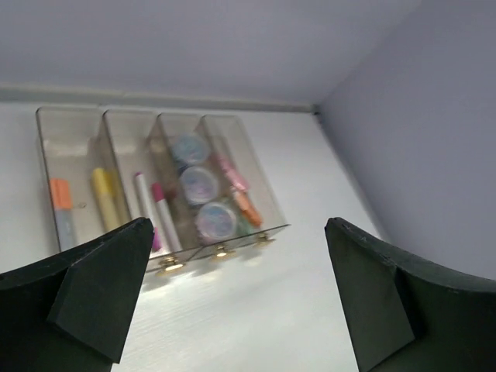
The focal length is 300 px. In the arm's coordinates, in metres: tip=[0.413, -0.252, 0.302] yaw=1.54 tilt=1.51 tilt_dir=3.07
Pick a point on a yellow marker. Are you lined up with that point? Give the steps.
Yellow marker: pixel (102, 189)
Where the gripper would land if it went straight down: (121, 327)
Error right in the image ≈ -0.067 m
Error up in the image ≈ 0.168 m
Image right, in the arm's axes = (cos(yaw), sin(yaw)) = (cos(1.54), sin(1.54)) = (0.031, 1.000)
Image up, in the arm's axes = (-sin(yaw), cos(yaw)) = (-1.000, 0.031)
Move = error right × image right + error up × image up = -0.067 × (0.031, 1.000) + 0.168 × (-1.000, 0.031) = (-0.170, -0.062) m
New position = tip + move = (0.413, -0.252) + (-0.170, -0.062) = (0.243, -0.314) m
Length of the move = √((-0.170)² + (-0.062)²) = 0.181 m
Lined up (within 0.02 m)? 0.181 ≥ 0.02, so no
